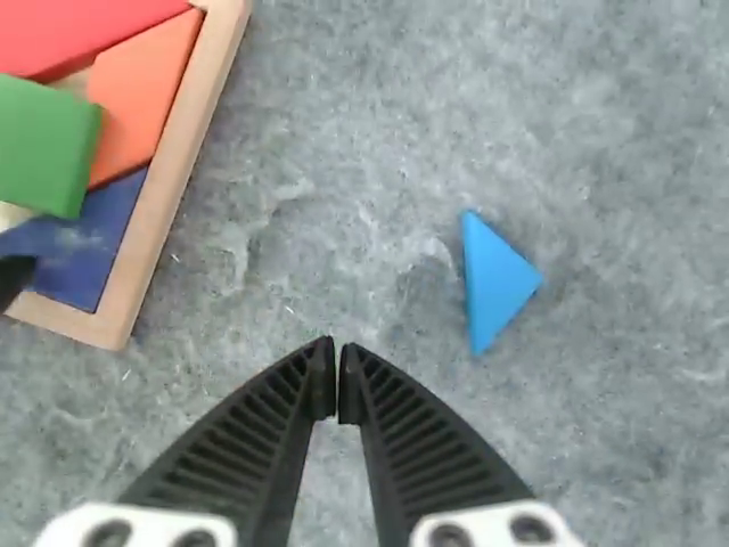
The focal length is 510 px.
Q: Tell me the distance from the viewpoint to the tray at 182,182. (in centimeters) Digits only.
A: 16.4
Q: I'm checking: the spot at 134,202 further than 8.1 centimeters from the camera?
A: Yes.
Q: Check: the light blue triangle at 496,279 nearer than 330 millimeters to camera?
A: Yes.
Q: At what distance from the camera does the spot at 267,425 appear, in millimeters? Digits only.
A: 96
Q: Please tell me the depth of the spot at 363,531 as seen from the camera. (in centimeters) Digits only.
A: 17.9
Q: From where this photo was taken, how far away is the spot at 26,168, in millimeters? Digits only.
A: 150
